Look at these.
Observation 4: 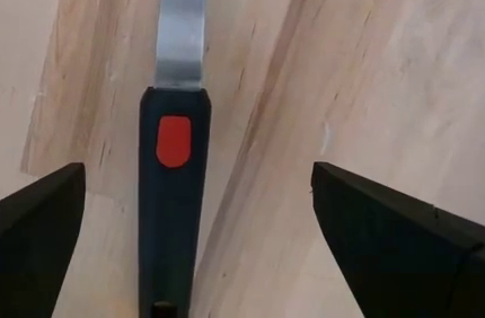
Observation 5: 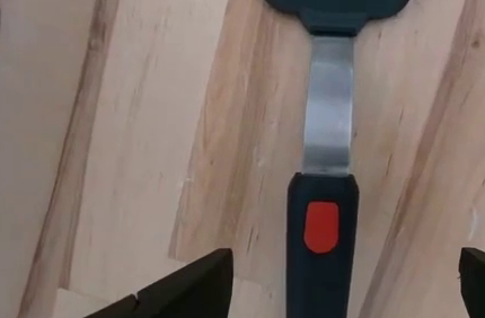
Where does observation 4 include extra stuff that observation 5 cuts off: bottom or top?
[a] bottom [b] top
a
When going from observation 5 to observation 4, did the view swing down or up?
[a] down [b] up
a
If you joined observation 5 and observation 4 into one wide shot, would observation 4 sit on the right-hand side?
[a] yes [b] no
a
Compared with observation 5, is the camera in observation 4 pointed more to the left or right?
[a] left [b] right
b
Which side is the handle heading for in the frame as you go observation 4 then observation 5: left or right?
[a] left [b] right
b
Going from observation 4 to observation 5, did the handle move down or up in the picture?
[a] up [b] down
b
